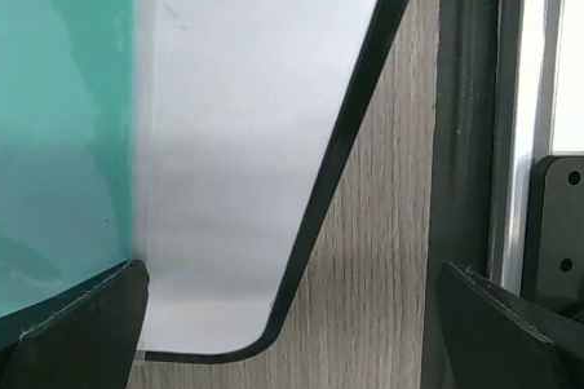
Q: Which side edge of the image, left or right, would the metal rail at (540, 100) reach if pushed sideways along the longest route out?
Options: right | left
A: left
Q: From the camera's view, if a tape measure were pulled out from the gripper to reach the metal rail at (540, 100), which way would it extend, right or left?
Options: right | left
A: right
